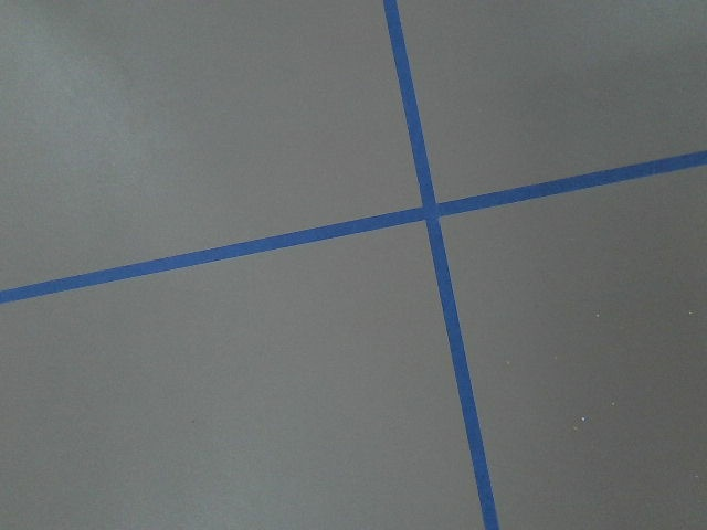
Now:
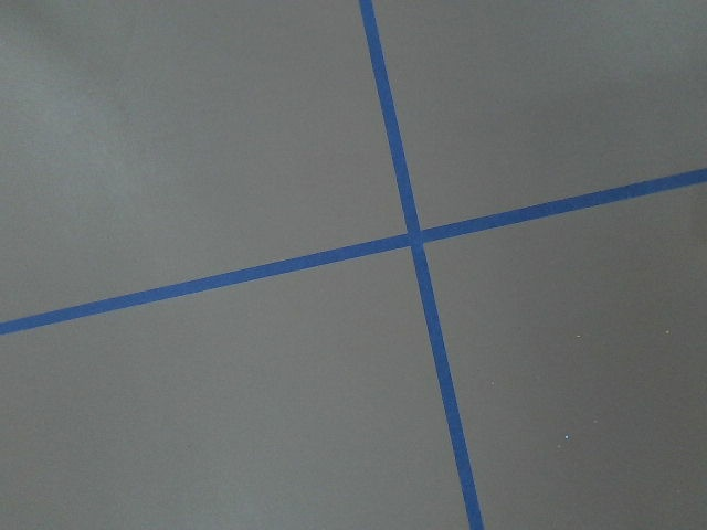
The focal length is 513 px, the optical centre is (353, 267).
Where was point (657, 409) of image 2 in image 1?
[678, 392]
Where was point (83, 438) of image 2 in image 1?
[80, 414]
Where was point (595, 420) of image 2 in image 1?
[614, 403]
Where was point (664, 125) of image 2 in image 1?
[691, 99]
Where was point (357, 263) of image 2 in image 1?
[369, 237]
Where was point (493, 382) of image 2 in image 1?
[508, 362]
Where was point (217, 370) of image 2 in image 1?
[221, 345]
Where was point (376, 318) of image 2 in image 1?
[388, 294]
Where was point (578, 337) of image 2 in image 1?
[597, 317]
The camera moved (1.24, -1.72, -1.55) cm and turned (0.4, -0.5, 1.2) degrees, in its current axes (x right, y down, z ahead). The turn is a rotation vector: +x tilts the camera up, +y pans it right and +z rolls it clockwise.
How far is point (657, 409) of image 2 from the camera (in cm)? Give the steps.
Match in image 1: (678, 392)
Lens distortion: small
With the camera's turn undone = (678, 392) rotated by (-0.4, 0.5, -1.2) degrees = (687, 390)
Parallax in x = 687 - 657 = 30 px
Pixels from centre = 687 - 353 = 334 px
Depth = (focal length × move right - pixels from centre × move ahead) / parallax = (513 × 1.24 - 334 × (-1.55)) / 30 = (636.12 - (-517.7)) / 30 = 1153.82 / 30 = 38.5 cm
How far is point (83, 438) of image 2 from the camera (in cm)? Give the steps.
Match in image 1: (80, 414)
Lens distortion: small
With the camera's turn undone = (80, 414) rotated by (-0.4, 0.5, -1.2) degrees = (88, 423)
Parallax in y = 423 - 438 = -15 px
Pixels from centre = 423 - 267 = 156 px
Depth = (focal length × move down - pixels from centre × move ahead) / parallax = (513 × (-1.72) - 156 × (-1.55)) / (-15) = (-882.36 - (-241.8)) / (-15) = -640.56 / (-15) = 42.7 cm
